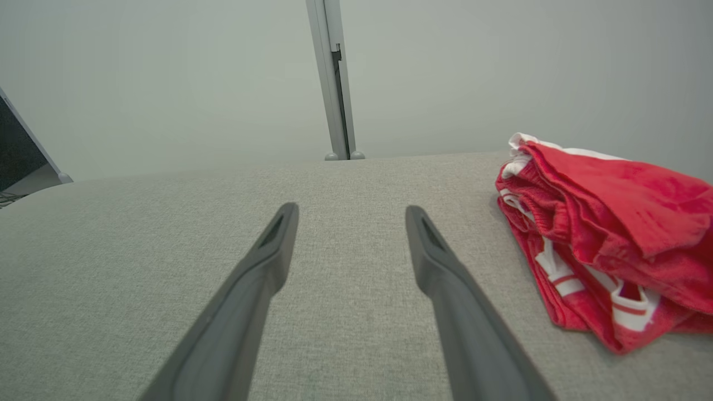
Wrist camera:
Q1. Which object, the garment at (607, 233) or the surface at (56, 284), has more distance to the camera?
1. the garment at (607, 233)
2. the surface at (56, 284)
A1. 2.

Q2. what is distance of the surface at (537, 205) to the camera
1. 14 cm
2. 21 cm
A2. 2.

Q3. I'm trying to figure out how much farther back the surface at (50, 142) is than the surface at (589, 341). Any idea?
1. 246 cm
2. 68 cm
3. 129 cm
4. 469 cm
A3. 2.

Q4. Tell me the distance between the camera and the surface at (385, 371).
1. 17 cm
2. 80 cm
3. 37 cm
A4. 1.

Q5. Between the surface at (420, 345) and the surface at (593, 80), which is nearer the lens?
1. the surface at (420, 345)
2. the surface at (593, 80)
A5. 1.

